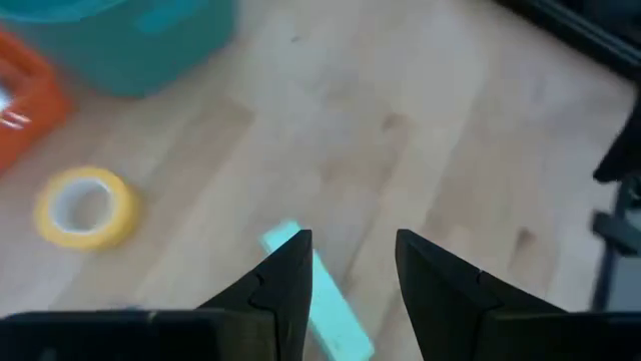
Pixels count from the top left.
What's the distance to the surface at (x=453, y=154) from the camera position?
=> approximately 0.331 meters
depth check: the surface at (x=59, y=170) beyond the surface at (x=473, y=52)? (Y/N)
=> N
The surface at (x=522, y=135) further away than the surface at (x=300, y=202)? (Y/N)
=> Y
Calculate the distance from the surface at (x=473, y=52) to the surface at (x=304, y=274).
=> approximately 0.377 meters
Where along the depth axis is the surface at (x=304, y=274), counting from the camera?
=> approximately 0.085 meters
how far away is the surface at (x=380, y=114) from the camera in this shot
=> approximately 0.328 meters
How long would a straight line from the surface at (x=522, y=135) to the surface at (x=300, y=202) be?
=> approximately 0.254 meters
